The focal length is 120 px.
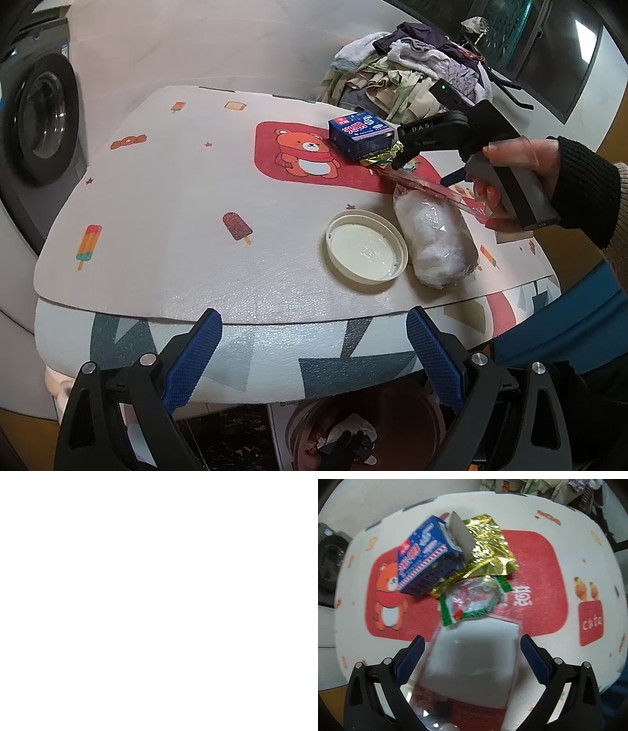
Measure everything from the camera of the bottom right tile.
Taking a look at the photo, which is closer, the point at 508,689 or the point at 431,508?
the point at 508,689

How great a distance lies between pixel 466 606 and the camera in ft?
0.473

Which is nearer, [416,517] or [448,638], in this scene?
[448,638]

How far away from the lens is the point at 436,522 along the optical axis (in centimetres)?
11.6

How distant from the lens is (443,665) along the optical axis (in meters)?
0.149

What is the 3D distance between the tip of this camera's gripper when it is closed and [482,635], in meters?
0.026

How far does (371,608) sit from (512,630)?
0.257m

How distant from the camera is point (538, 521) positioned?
0.579 feet

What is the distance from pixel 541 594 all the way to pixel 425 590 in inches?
6.46

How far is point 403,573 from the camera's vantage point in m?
0.129

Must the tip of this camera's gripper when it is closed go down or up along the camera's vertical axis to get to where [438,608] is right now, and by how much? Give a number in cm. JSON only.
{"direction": "up", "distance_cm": 3.0}

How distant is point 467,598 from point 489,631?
51mm

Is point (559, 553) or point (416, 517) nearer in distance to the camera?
point (559, 553)

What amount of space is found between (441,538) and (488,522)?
0.095 meters

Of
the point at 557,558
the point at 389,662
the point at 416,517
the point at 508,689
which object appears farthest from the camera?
the point at 416,517

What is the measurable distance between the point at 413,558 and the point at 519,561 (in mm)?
148

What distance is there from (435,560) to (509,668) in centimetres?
16.2

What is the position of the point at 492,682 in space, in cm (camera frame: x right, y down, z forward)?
(2.7, 11.2, 13.9)

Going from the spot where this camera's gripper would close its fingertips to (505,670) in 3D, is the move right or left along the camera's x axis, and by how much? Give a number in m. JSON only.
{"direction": "right", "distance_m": 0.043}

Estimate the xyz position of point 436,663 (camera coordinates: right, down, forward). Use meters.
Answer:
(-0.052, 0.086, 0.150)

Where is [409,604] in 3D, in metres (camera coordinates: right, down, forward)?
(-0.098, 0.001, 0.168)

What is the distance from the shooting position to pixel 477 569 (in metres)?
0.143

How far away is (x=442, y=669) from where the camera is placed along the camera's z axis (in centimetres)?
14.8

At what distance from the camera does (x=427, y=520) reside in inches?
4.85

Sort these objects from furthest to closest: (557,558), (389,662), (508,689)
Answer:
(557,558) → (508,689) → (389,662)

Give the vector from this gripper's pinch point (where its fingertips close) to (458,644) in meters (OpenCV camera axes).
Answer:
(-0.021, 0.018, 0.023)

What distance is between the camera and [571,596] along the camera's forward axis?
5.80 inches
